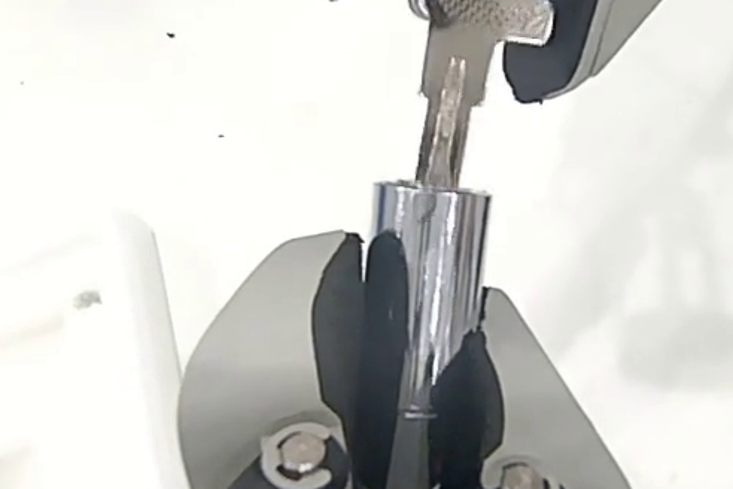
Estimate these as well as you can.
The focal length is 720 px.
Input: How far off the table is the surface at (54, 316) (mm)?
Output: Its height is 32 millimetres.
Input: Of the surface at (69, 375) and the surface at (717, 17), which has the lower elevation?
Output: The surface at (717, 17) is lower.
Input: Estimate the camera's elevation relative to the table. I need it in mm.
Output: The camera is at 375 millimetres.
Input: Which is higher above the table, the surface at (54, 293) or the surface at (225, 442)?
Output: It's the surface at (225, 442).
